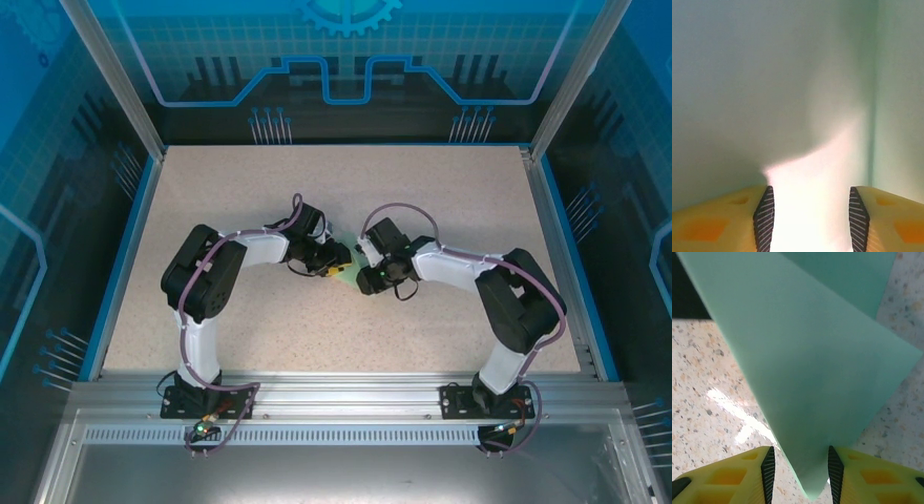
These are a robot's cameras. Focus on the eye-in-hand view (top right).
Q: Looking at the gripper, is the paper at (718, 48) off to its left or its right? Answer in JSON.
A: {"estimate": "left"}
